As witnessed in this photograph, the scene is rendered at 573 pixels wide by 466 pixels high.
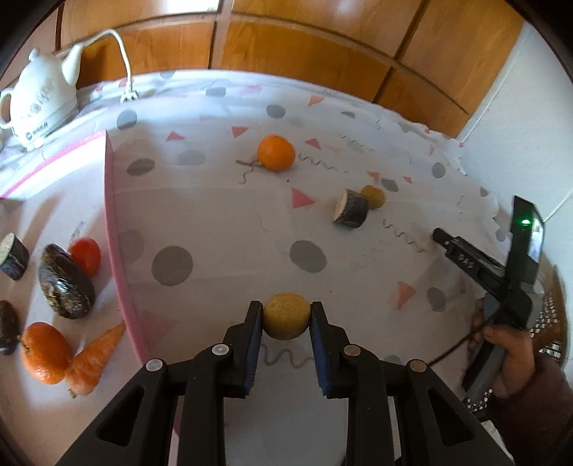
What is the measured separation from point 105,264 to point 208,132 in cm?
19.0

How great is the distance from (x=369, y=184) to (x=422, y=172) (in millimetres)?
164

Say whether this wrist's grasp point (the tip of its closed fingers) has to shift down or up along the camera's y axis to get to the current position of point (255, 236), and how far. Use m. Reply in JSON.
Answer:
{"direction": "up", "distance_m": 0.045}

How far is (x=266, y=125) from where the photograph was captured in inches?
10.45

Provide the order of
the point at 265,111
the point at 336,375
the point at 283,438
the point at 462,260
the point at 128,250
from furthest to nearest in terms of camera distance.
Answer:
the point at 265,111, the point at 462,260, the point at 128,250, the point at 283,438, the point at 336,375

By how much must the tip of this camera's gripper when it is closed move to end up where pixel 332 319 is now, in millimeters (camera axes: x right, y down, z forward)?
(34, 14, 16)

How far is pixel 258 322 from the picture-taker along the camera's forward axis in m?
0.10

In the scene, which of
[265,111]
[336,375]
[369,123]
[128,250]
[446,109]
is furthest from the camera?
[446,109]

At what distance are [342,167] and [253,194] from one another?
0.438 feet

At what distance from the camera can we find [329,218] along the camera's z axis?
201 mm

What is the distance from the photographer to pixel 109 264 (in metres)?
0.12

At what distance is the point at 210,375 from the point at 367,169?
0.29m

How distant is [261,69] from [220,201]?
13.82 inches

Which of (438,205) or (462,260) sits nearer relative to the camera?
(462,260)

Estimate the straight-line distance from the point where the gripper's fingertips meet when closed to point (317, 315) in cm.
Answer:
3.5

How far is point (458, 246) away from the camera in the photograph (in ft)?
0.56

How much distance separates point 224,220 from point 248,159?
0.09 m

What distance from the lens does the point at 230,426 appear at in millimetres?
93

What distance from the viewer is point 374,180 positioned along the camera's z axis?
26.1 cm

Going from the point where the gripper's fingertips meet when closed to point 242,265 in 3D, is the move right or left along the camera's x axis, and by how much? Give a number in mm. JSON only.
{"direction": "left", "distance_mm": 29}

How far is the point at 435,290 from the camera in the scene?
7.40 inches

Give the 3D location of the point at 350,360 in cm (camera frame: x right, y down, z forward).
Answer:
(2.3, 3.9, 6.9)

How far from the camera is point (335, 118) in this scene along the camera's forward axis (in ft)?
1.03

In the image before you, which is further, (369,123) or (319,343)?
(369,123)

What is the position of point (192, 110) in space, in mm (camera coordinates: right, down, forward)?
(-126, -189, 236)

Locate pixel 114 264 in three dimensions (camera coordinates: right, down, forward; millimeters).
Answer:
(-95, 8, 95)

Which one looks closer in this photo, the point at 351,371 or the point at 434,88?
the point at 351,371
